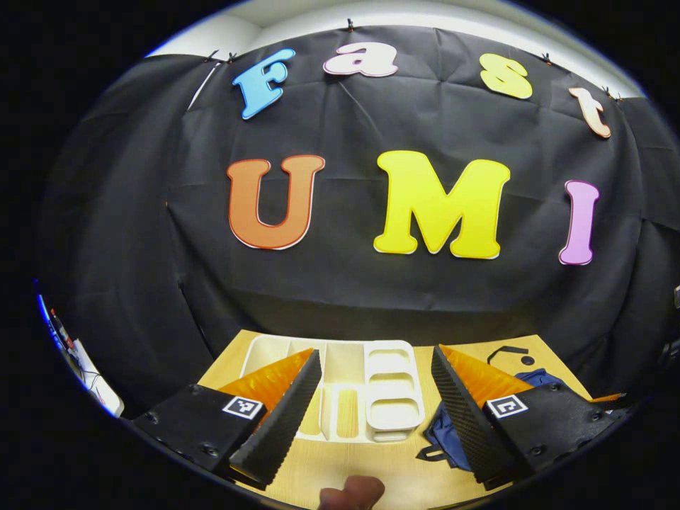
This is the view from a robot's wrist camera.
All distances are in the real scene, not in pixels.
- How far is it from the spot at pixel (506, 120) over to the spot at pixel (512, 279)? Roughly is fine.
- I'd say 528 millimeters.
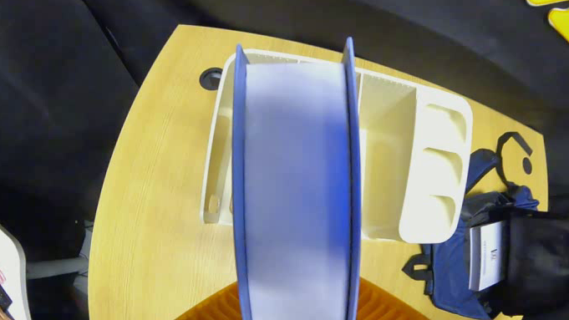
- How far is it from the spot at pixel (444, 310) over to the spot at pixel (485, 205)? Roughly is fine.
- I'd say 249 millimeters.
